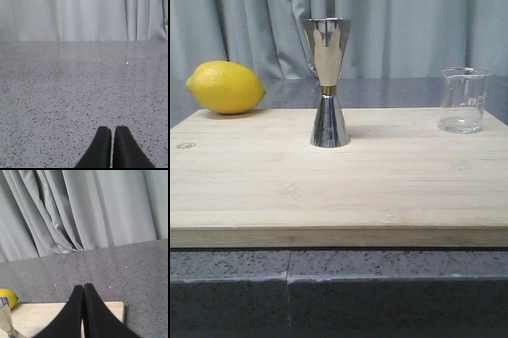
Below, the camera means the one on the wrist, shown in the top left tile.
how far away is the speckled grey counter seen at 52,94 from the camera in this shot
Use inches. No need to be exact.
16
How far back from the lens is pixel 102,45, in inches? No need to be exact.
26
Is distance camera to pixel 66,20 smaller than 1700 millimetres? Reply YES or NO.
YES
